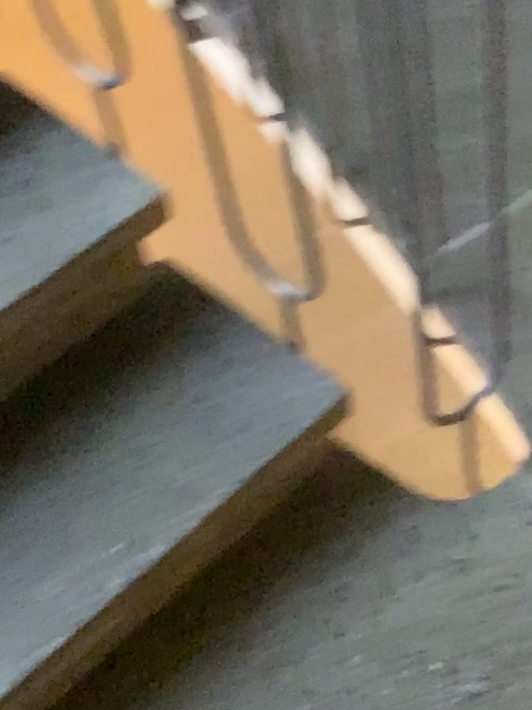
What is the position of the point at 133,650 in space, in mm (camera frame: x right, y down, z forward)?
(-156, 347, 1542)

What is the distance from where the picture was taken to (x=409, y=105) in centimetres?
195

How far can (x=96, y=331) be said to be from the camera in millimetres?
1700

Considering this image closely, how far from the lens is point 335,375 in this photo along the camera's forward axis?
1.62m

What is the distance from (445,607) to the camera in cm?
151

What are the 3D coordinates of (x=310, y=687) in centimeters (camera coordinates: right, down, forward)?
(5, 38, 148)

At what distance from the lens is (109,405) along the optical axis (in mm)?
1619

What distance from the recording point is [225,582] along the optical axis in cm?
158

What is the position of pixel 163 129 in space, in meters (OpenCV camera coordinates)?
(-0.17, -0.37, 2.20)

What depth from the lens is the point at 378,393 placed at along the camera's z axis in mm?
1602

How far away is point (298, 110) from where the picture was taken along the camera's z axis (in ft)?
6.30

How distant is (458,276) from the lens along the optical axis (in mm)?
1888
